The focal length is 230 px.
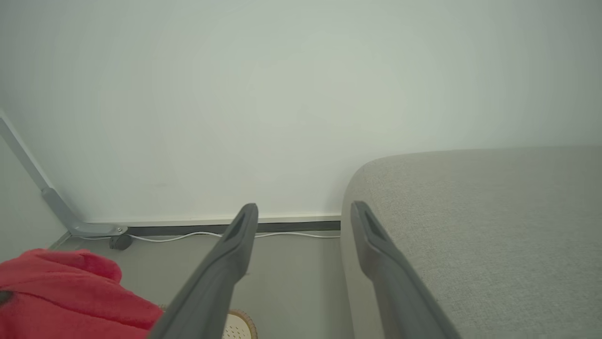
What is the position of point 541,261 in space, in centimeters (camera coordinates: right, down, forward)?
(24.9, 7.8, 22.4)

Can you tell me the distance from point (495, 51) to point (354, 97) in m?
0.330

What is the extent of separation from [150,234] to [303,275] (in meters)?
0.598

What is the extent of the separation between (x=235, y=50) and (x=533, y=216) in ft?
2.045

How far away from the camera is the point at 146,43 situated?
21.10 inches

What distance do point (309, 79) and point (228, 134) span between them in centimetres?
26.6

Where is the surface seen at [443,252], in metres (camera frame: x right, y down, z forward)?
(0.168, 0.078, 0.265)

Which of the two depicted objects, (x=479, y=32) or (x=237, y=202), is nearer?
(x=479, y=32)

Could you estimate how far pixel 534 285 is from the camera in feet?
0.678

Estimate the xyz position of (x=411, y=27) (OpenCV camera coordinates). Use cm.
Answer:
(24.7, -34.5, 49.9)

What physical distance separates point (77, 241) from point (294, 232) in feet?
2.680

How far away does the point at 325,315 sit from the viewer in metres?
0.569

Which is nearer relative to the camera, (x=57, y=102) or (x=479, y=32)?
(x=479, y=32)

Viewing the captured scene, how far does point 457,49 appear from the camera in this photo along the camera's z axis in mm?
515

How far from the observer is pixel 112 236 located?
0.817 m

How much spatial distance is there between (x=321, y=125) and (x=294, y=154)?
117 mm

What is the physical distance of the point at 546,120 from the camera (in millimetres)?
586

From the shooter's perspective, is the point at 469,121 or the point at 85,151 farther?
the point at 85,151

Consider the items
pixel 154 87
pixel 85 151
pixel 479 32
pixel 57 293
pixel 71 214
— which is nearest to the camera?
pixel 57 293

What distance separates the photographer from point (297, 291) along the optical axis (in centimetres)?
63.3

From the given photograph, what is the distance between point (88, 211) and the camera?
2.730 feet

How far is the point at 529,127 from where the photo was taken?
0.603 m

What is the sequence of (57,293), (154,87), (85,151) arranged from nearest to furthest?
(57,293)
(154,87)
(85,151)
